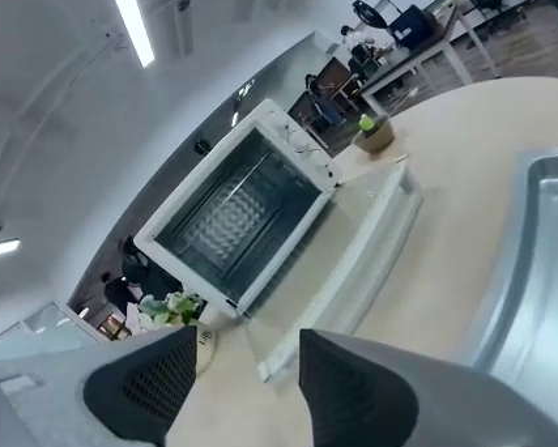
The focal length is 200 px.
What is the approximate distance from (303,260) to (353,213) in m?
0.13

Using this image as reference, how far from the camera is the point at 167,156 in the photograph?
9.863 ft

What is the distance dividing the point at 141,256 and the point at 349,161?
84.2cm

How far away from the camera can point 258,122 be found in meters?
0.40

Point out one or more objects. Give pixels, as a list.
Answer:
- rack [250,175]

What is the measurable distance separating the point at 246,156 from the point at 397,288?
400 mm

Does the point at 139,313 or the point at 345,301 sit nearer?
the point at 345,301

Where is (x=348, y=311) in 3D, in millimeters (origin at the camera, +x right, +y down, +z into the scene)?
(76, 93, 198)

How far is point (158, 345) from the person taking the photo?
0.184ft

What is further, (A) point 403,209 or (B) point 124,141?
(B) point 124,141

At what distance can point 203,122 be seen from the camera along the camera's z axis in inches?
126.01

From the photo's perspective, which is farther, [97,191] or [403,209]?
[97,191]

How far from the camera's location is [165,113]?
2908 millimetres

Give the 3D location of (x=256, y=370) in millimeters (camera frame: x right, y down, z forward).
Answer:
(-27, 216, 246)

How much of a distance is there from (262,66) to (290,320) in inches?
184.94

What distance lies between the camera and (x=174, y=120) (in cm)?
299.2

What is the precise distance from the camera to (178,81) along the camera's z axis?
9.582 feet

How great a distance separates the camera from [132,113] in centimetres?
264.0
